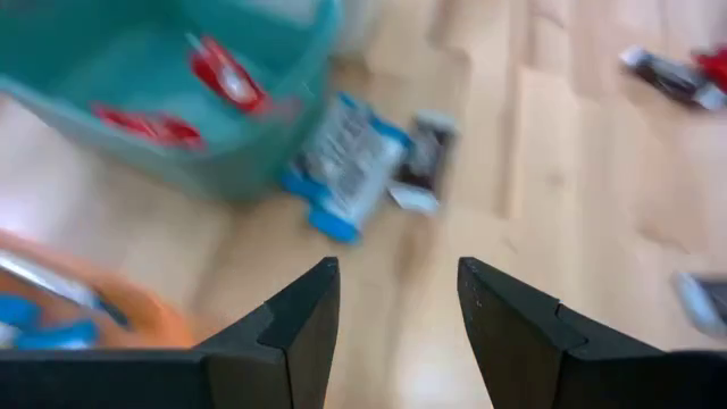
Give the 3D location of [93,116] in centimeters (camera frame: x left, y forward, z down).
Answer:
(19.4, 26.0, -6.5)

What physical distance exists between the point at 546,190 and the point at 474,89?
103 millimetres

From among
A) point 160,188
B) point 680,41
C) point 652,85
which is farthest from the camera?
point 680,41

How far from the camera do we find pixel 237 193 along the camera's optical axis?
217mm

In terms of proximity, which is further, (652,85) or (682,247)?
(652,85)

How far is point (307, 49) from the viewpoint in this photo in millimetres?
259

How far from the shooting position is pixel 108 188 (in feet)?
0.780

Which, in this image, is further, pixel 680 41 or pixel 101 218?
pixel 680 41

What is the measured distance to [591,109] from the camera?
29.9 cm

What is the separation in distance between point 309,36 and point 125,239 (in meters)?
0.176

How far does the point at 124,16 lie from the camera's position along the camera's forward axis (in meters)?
0.281

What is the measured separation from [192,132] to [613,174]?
0.971 ft

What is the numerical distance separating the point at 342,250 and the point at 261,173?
67 millimetres

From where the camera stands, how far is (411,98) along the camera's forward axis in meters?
0.292

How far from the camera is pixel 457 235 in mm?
237

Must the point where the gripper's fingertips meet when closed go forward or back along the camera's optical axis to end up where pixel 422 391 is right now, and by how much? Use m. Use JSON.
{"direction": "forward", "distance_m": 0.083}

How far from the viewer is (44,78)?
9.92 inches

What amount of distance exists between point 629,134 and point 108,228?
0.379 meters

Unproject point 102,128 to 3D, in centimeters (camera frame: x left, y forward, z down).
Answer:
(11.8, 16.3, -3.5)

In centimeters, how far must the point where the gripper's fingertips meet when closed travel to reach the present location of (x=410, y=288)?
11.4

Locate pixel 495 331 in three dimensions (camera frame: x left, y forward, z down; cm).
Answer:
(-2.9, 8.1, 2.7)

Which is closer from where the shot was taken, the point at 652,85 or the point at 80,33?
the point at 80,33

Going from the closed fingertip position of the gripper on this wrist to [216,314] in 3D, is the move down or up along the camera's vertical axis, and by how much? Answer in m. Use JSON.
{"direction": "down", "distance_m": 0.040}

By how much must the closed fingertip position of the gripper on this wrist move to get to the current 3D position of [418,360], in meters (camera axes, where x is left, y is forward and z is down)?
(-0.018, 0.090, 0.064)

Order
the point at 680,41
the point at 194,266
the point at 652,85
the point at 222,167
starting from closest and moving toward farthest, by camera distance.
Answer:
the point at 222,167, the point at 194,266, the point at 652,85, the point at 680,41

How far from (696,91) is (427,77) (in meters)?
0.221

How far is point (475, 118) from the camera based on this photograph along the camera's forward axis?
0.286m
